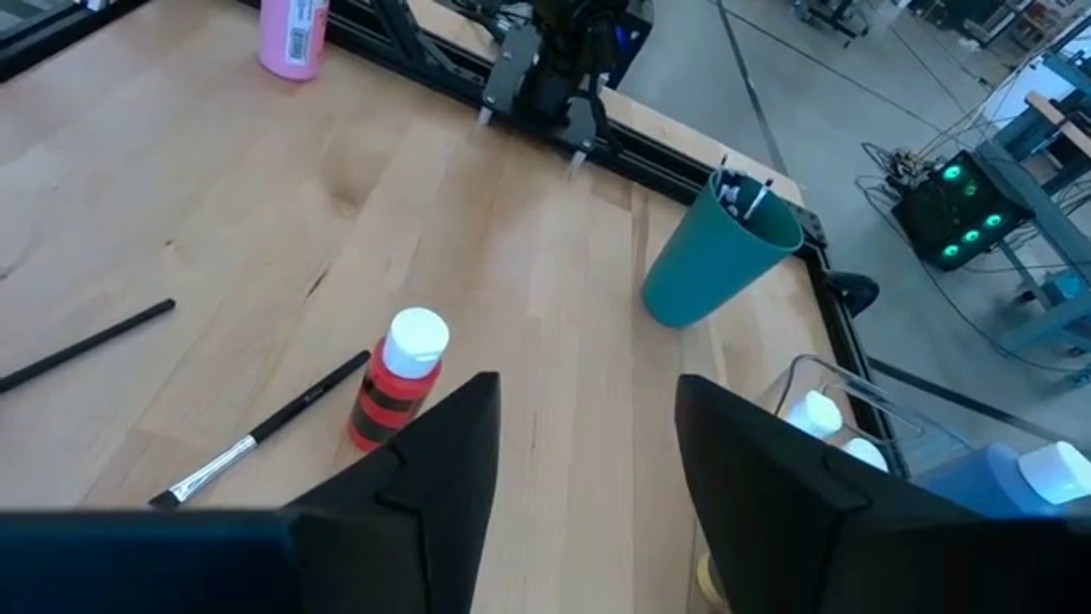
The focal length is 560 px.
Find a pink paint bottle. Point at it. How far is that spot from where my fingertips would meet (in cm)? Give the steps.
Where the fingertips would meet: at (597, 396), depth: about 10.9 cm
Pink paint bottle: at (294, 34), depth: about 44.8 cm
Forward = object depth - fingertip depth = 44.8 - 10.9 = 33.9 cm
Right of the fingertips: about -21.3 cm
Down from the fingertips: about -23.6 cm
Distance = sqrt(forward^2 + right^2 + down^2) = sqrt(33.9^2 + (-21.3)^2 + (-23.6)^2) = 46.5 cm
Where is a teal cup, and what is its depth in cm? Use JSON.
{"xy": [721, 249], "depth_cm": 41.1}
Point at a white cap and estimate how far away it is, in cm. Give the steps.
Location: (418, 335)
Edges: (398, 376), (431, 310)
Size in pixels = sqrt((431 - 398)^2 + (376 - 310)^2) = 74 px
Real size: about 3.4 cm
Depth = focal length * real size / size in pixels = 560 * 3.4 / 74 = 25.7 cm
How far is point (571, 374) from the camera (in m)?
0.407
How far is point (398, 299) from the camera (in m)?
0.384
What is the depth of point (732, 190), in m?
0.444
